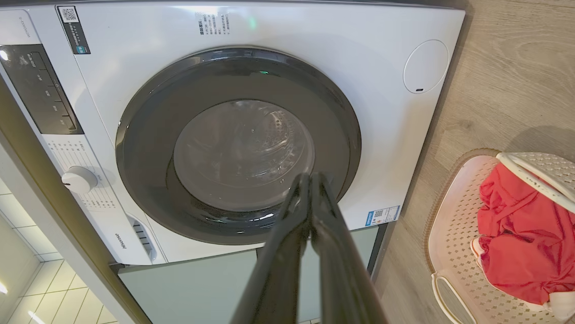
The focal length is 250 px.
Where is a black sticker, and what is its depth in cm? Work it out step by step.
Position in the image: (73, 29)
Edges: (65, 6), (81, 54)
Size in the image = √((81 − 65)² + (54 − 6)²) = 51 px
Real size ≈ 7.1 cm
Distance from the camera = focal length × real size / size in the image = 250 × 7.1 / 51 = 34.8 cm
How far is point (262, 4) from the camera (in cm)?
41.5
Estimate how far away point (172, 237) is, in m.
0.625
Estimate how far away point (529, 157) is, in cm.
33.6
